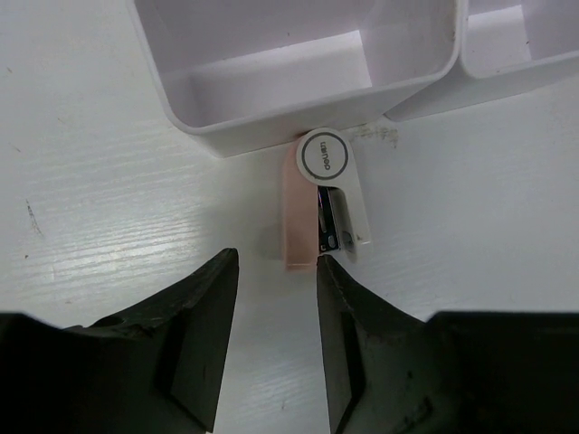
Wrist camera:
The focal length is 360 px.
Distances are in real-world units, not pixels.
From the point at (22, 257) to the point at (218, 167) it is 103 millimetres.
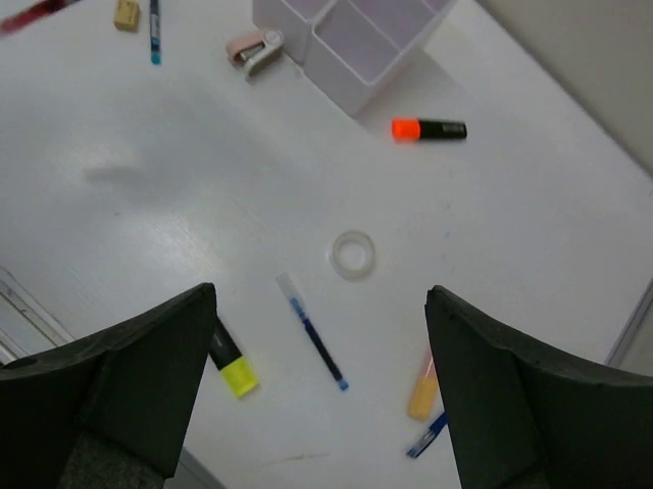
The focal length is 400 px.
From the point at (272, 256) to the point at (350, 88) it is 214 millimetres.
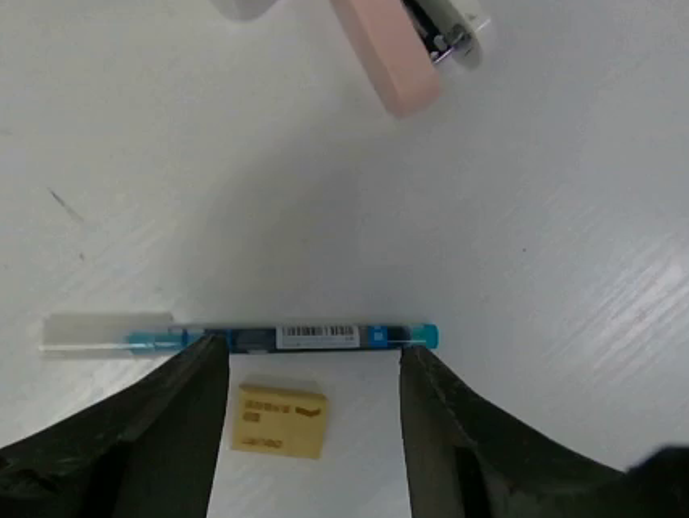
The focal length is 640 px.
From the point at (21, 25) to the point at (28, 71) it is 17 millimetres.
